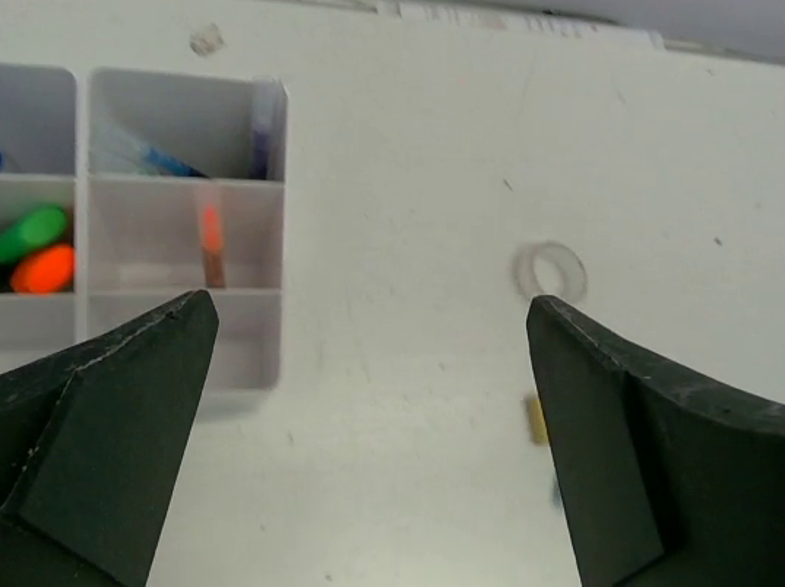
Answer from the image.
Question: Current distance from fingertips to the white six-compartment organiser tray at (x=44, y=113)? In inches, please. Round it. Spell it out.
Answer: Nine inches.

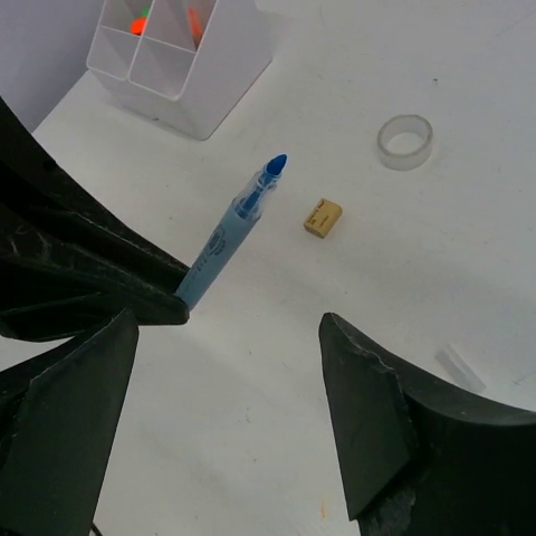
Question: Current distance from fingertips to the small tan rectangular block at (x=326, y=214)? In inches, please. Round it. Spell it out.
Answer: Eleven inches.

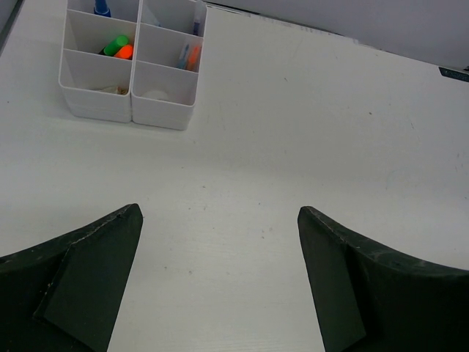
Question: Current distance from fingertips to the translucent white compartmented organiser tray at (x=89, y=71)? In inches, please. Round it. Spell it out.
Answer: Fifteen inches.

